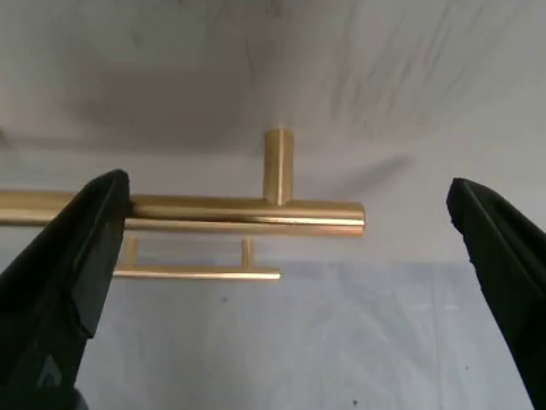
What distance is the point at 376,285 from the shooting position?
19.08 inches

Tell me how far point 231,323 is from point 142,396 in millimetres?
119

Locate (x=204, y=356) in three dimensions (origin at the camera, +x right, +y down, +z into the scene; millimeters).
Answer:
(-74, 163, 462)

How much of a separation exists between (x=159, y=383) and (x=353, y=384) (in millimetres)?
206

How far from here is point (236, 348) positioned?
1.523 ft

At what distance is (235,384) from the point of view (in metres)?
0.458

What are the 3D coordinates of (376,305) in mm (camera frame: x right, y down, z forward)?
(114, 111, 480)

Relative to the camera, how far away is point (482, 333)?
1.566 feet

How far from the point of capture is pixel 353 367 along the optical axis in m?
0.464

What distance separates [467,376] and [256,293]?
242mm

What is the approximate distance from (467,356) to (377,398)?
0.109 metres

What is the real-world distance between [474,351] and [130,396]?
372mm

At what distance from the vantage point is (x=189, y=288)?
47.5cm

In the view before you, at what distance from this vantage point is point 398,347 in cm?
47.1

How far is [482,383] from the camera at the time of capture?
0.464m

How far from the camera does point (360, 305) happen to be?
1.573 feet

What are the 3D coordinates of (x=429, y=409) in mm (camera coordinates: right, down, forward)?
(164, 214, 457)

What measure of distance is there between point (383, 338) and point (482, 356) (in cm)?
10.7
